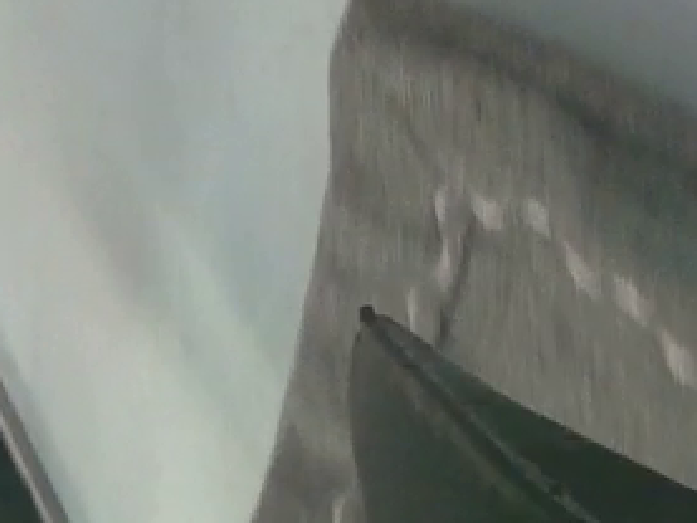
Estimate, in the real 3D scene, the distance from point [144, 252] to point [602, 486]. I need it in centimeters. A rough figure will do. As the crow flies, point [144, 252] to point [602, 486] is 23 cm.
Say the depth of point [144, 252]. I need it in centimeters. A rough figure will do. Seen from the camera, point [144, 252] lies at a depth of 31 cm.
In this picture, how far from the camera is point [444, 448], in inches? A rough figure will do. Looking through the camera, point [444, 448] is about 4 in away.
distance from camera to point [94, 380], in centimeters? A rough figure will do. Looking through the camera, point [94, 380] is about 36 cm away.
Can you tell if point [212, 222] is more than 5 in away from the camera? yes
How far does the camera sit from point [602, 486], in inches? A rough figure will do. Relative to the camera, point [602, 486] sits at a depth of 4 in.
